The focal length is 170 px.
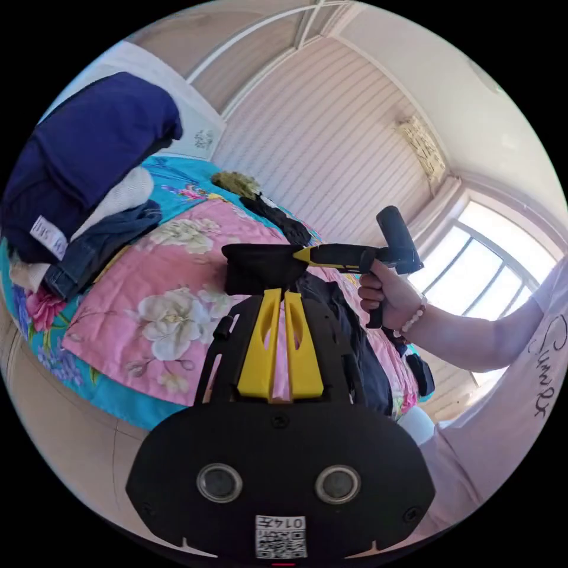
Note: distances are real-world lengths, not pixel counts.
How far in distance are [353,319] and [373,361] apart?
0.587 feet

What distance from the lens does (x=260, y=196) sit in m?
1.332

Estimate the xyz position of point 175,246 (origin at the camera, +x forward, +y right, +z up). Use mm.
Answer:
(336, -262, 105)

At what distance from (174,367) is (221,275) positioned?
22.5 centimetres

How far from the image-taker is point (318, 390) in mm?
61

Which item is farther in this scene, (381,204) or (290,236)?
(381,204)

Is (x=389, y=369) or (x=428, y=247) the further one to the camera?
(x=428, y=247)

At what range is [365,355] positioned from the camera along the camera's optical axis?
1.741 ft

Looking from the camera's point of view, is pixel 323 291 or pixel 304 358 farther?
pixel 323 291

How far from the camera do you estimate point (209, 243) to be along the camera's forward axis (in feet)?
1.445

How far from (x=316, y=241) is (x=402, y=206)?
67.23 inches

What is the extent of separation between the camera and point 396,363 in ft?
2.194

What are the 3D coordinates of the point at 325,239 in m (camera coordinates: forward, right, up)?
(2.291, 0.566, 0.728)

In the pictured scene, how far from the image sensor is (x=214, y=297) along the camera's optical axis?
0.313 metres

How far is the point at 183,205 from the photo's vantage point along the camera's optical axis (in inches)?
20.41

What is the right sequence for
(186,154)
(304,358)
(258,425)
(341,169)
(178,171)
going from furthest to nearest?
(341,169) → (186,154) → (178,171) → (304,358) → (258,425)

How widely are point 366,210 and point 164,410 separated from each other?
8.605ft

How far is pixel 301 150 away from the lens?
1505 millimetres

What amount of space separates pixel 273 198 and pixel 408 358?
2072 mm

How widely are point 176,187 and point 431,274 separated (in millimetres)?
2942

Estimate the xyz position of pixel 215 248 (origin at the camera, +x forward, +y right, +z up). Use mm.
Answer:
(442, -202, 119)

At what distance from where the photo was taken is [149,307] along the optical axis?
0.214 meters

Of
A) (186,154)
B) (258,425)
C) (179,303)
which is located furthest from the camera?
(186,154)
